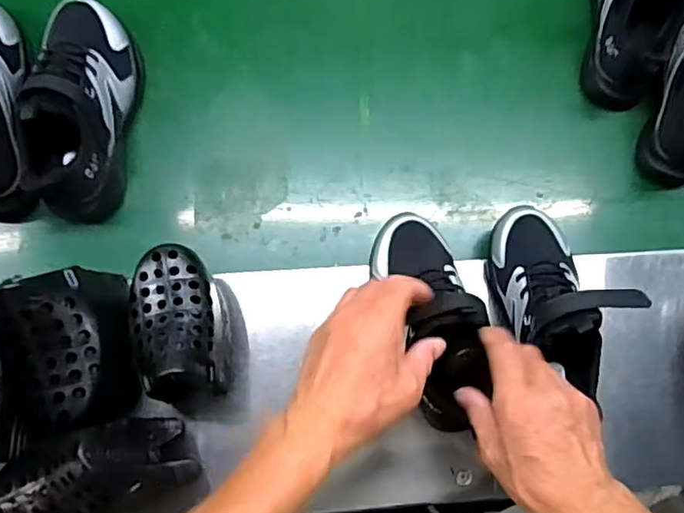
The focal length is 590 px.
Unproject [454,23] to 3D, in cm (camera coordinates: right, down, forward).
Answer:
(12.4, -24.8, 64.6)

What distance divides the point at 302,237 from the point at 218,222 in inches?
3.40

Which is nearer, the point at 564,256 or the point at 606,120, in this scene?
the point at 564,256

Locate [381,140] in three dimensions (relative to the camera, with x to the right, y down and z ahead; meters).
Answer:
(0.044, -0.119, 0.626)

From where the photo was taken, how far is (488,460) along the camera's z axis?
1.341 feet

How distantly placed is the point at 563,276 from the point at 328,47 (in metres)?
0.34

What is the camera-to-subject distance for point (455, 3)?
647 mm

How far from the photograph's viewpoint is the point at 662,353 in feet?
1.84

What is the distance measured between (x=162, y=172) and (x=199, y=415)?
0.813ft

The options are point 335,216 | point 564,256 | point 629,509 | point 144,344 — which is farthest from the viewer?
point 335,216

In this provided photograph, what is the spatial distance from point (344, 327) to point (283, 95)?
1.049ft

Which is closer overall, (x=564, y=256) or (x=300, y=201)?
(x=564, y=256)

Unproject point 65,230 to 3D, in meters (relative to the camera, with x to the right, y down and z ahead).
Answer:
(-0.273, -0.023, 0.619)

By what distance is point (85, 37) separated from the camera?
1.926 feet

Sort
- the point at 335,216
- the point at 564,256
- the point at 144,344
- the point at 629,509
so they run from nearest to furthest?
the point at 629,509
the point at 144,344
the point at 564,256
the point at 335,216

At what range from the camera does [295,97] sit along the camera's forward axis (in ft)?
2.08

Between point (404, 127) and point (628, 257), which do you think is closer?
point (628, 257)

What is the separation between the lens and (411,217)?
0.55 meters

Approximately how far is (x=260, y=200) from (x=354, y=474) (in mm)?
337

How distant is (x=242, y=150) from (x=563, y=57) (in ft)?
1.18

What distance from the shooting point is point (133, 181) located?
62.5 centimetres

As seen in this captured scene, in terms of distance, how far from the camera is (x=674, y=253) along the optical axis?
57.3 centimetres

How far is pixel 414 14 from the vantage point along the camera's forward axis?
2.106ft
